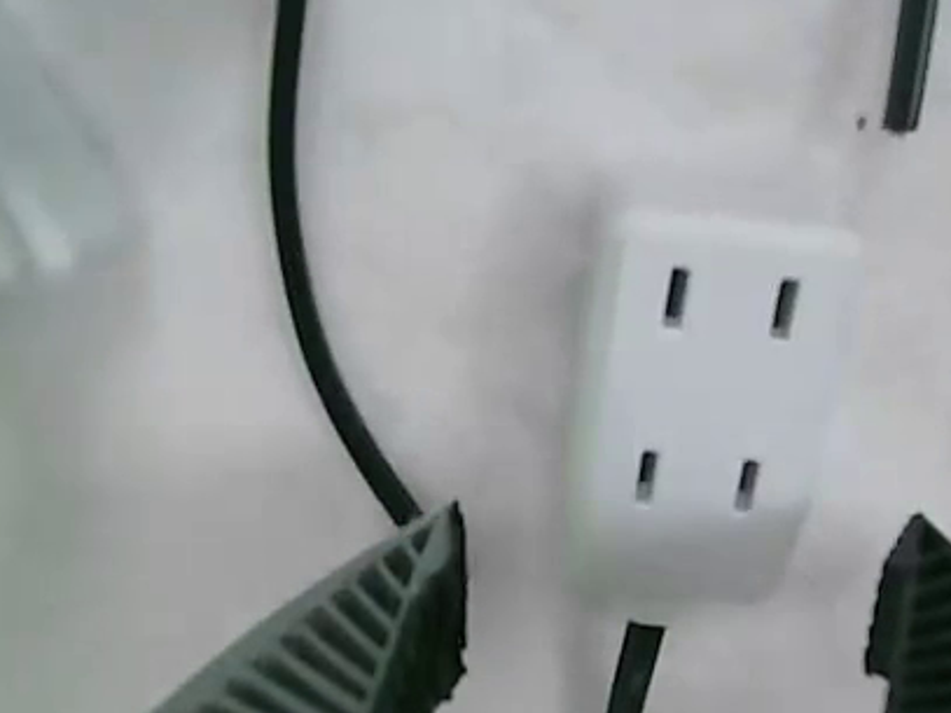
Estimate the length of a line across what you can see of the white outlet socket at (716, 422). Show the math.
Physical size ≈ 3.5 cm
Opposite edges: (573, 405), (826, 435)
Size in pixels = √((826 - 573)² + (435 - 405)²) = 255 px
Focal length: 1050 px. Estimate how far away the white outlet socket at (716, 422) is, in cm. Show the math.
Distance from the camera = focal length · physical size / size in pixels = 1050 · 3.5 / 255 = 14.4 cm
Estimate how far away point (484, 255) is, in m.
0.144
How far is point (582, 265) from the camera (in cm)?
14.4
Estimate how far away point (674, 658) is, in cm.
16.7
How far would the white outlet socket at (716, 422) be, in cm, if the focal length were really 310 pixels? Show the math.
Distance from the camera = focal length · physical size / size in pixels = 310 · 3.5 / 255 = 4.3 cm
